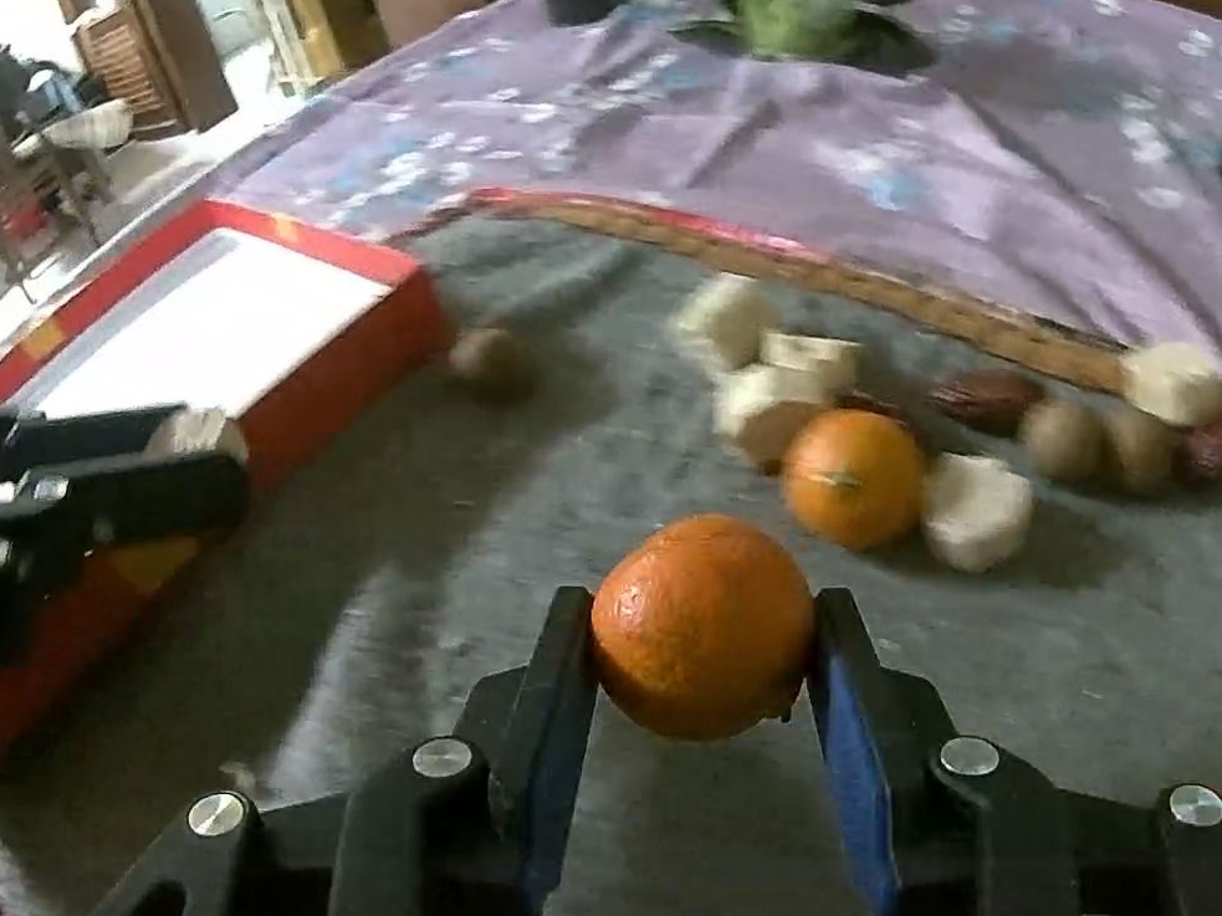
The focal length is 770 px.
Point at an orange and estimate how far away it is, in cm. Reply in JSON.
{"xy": [704, 627], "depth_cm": 10.1}
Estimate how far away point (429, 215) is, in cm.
35.9
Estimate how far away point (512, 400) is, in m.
0.250
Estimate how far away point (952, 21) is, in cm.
46.2
